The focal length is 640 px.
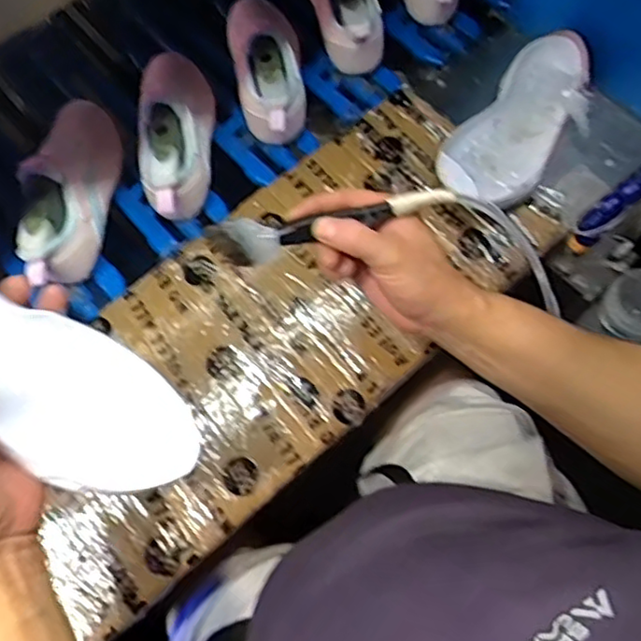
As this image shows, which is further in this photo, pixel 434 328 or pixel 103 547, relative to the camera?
pixel 103 547

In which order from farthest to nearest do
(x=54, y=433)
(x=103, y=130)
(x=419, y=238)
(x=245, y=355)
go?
(x=103, y=130), (x=245, y=355), (x=419, y=238), (x=54, y=433)

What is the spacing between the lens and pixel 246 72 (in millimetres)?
696

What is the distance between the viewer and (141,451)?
0.40 metres

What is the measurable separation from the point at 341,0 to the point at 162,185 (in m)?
0.30

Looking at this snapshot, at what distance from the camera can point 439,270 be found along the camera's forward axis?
453 millimetres

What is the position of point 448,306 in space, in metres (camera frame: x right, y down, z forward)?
(0.090, -0.011, 0.459)

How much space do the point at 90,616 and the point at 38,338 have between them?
0.891ft

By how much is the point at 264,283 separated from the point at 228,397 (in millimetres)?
118

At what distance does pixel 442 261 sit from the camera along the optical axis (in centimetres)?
45.6

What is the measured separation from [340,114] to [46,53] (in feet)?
1.21

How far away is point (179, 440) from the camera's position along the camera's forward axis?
402 millimetres

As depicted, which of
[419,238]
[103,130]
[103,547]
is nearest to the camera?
[419,238]

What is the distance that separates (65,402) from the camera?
38.8 centimetres

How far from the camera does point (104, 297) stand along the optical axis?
667 millimetres

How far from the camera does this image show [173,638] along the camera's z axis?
629mm

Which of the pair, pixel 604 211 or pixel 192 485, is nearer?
pixel 192 485

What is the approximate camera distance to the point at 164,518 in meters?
0.56

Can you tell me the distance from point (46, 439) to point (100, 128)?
0.44 m

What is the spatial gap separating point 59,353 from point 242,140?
0.43m

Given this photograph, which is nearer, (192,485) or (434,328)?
(434,328)

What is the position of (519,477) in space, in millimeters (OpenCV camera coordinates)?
(183, 144, 615)

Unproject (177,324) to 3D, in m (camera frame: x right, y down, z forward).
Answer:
(-0.139, 0.004, 0.609)
